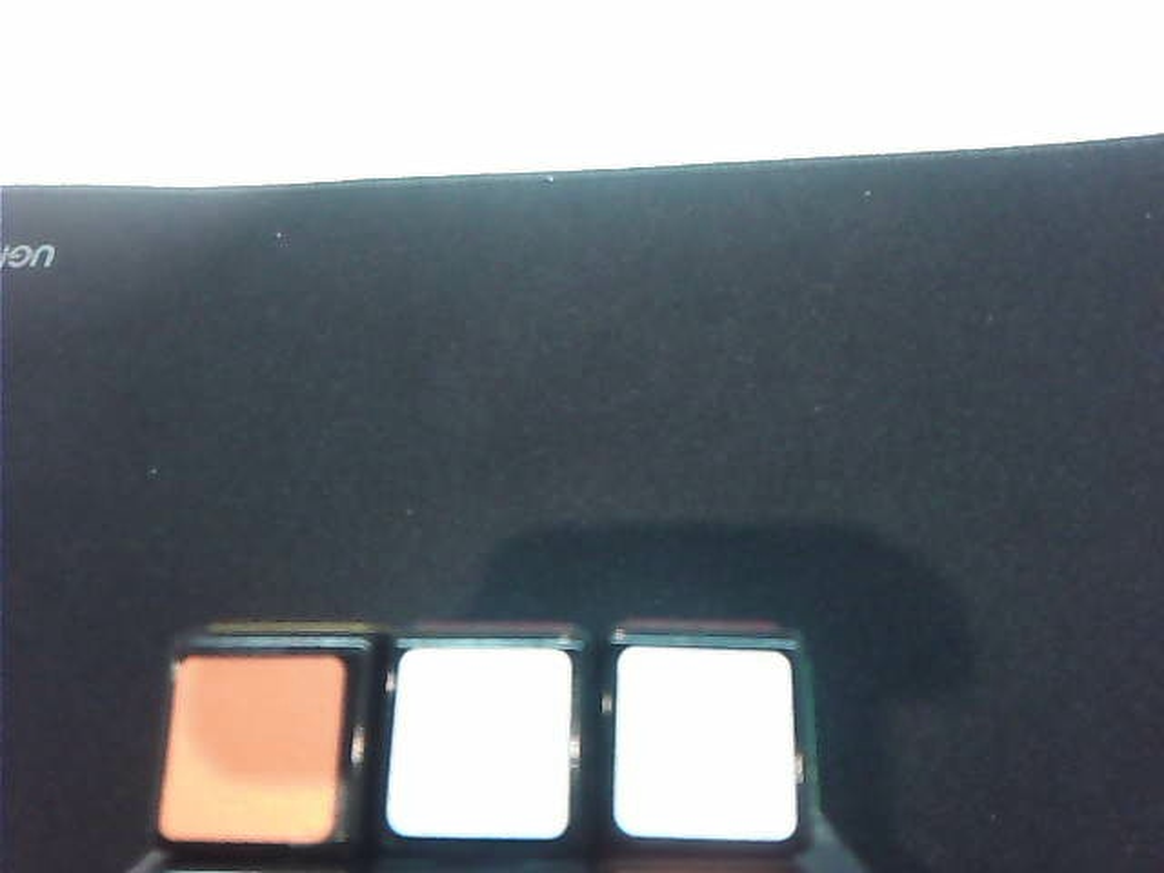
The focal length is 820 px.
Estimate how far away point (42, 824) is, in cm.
14.9
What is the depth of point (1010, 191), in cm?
16.9
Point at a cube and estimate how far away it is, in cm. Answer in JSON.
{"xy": [482, 737], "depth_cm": 8.7}
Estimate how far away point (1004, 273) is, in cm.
16.1
